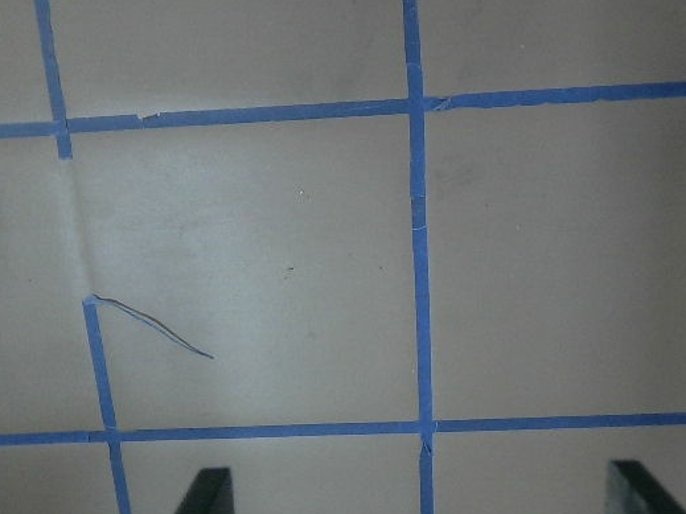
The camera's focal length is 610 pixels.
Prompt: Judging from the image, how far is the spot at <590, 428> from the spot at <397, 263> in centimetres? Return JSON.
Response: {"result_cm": 19.6}

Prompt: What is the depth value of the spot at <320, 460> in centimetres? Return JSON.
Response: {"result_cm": 48.3}

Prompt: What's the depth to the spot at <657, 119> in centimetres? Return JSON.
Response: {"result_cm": 40.1}

